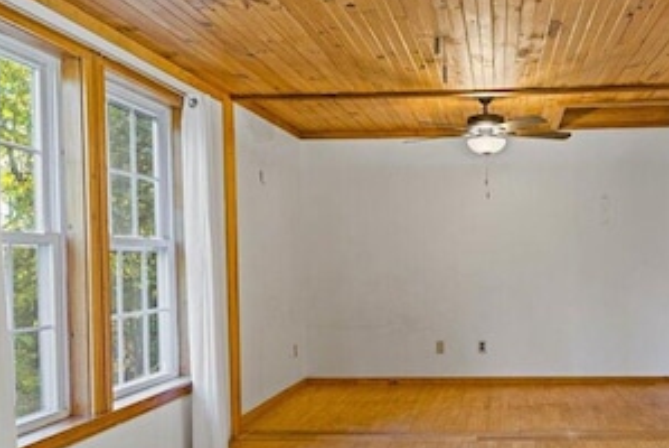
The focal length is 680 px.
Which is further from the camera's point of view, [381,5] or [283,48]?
[283,48]

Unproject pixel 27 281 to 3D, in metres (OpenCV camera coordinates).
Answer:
(-1.38, 0.28, 3.46)

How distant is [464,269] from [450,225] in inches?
19.1

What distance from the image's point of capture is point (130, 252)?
4.26 metres

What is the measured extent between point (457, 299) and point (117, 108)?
12.7 ft

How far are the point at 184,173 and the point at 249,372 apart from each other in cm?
183

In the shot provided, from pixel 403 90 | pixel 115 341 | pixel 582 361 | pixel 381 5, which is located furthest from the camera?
pixel 582 361

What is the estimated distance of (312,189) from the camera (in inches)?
289

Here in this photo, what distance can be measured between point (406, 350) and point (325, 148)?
2.25 meters

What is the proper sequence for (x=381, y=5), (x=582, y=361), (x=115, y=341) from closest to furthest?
(x=381, y=5), (x=115, y=341), (x=582, y=361)

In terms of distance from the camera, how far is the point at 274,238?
20.9ft

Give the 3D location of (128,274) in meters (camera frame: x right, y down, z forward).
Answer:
(-1.16, 0.31, 4.24)

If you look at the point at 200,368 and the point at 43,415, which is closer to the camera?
the point at 43,415

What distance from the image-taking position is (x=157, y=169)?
4.63 meters

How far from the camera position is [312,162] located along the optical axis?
7.35 m

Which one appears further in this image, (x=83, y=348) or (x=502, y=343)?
(x=502, y=343)

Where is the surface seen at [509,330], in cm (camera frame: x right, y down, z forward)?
(180, 110, 676)

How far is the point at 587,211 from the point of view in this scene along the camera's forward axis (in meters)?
6.62

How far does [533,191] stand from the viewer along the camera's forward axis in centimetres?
678

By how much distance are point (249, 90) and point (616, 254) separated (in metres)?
3.88

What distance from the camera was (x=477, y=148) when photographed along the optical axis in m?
5.56

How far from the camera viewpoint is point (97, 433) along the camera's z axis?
357 cm

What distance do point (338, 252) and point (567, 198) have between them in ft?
7.98
